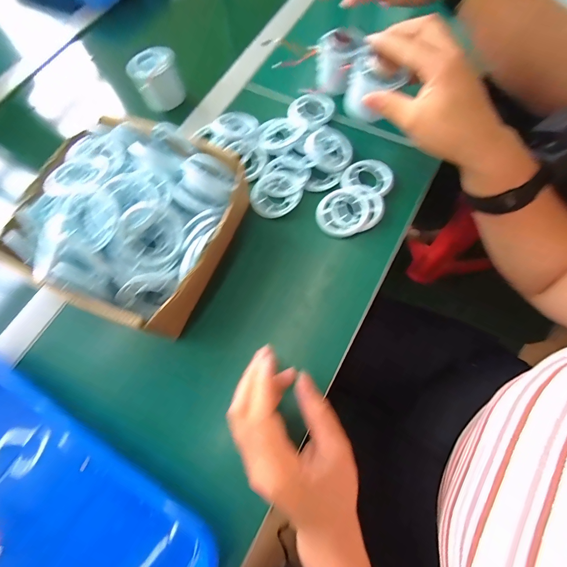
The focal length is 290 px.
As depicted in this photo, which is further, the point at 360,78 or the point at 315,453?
the point at 360,78

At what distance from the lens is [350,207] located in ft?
1.094

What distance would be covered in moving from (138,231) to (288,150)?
20.8 cm

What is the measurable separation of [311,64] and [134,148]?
269 mm

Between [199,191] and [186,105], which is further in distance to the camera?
[186,105]

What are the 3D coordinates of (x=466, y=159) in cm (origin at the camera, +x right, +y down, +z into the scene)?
(17.4, -11.8, 27.1)

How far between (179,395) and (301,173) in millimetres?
292

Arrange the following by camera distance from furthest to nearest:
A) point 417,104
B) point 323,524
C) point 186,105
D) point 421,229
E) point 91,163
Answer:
point 421,229 > point 186,105 > point 91,163 > point 417,104 > point 323,524

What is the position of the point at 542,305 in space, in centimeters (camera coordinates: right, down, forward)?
(31.3, 2.7, 34.4)

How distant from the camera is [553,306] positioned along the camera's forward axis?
0.324 m

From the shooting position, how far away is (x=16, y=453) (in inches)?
10.84

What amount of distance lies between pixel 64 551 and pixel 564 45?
2.302ft

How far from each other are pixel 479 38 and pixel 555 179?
181mm

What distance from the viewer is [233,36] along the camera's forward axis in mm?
728

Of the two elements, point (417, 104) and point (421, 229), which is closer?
point (417, 104)

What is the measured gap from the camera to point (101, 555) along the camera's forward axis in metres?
0.270

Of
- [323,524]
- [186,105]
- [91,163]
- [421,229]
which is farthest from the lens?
[421,229]

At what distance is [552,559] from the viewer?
0.547ft

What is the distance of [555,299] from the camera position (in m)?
0.318

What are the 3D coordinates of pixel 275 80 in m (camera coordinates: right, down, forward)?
(-0.011, -0.297, 0.416)

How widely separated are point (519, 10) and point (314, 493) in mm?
487

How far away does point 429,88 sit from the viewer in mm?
254

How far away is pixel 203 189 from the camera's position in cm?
29.0
